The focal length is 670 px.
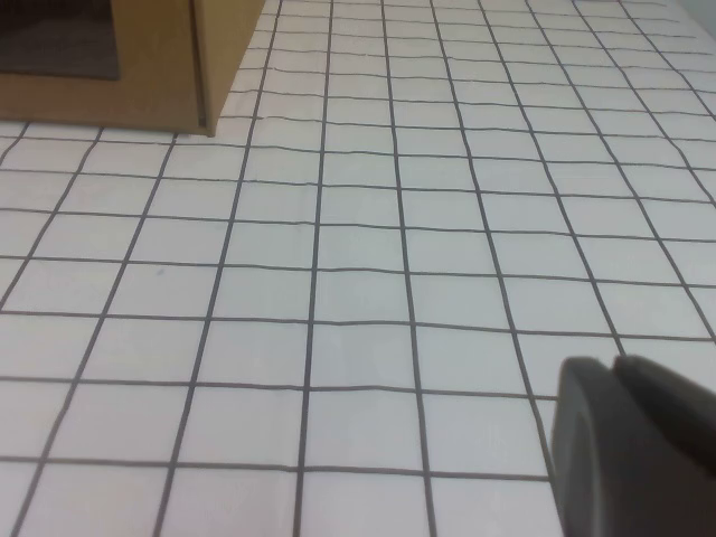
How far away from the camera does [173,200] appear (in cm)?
39.0

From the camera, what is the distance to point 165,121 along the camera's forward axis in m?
0.438

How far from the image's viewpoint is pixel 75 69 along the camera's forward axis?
416 mm

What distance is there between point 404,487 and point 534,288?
0.139 metres

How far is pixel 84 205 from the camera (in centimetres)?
38.2

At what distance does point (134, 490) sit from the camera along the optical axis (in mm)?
250

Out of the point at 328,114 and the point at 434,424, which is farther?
the point at 328,114

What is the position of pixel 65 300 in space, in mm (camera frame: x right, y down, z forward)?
(-135, 12, 323)

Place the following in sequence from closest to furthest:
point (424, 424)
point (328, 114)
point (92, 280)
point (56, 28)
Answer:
point (424, 424)
point (92, 280)
point (56, 28)
point (328, 114)

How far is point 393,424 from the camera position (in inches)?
10.94

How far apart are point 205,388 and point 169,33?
22.4cm

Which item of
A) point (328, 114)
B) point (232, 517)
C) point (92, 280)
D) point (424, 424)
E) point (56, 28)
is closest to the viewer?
point (232, 517)

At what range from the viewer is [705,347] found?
0.324m

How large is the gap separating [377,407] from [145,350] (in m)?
0.106

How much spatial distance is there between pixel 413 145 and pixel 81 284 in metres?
0.231

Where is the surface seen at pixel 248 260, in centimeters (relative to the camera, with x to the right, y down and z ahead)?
(-5.2, -0.8, 35.3)

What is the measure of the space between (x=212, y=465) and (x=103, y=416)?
5.1 centimetres

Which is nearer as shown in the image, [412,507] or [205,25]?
[412,507]

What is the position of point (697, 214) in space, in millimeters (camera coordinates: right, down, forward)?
(210, -37, 411)

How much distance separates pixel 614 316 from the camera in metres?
0.336

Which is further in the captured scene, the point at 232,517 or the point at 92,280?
the point at 92,280

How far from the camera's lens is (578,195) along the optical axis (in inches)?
16.47

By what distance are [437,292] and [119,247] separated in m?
0.167
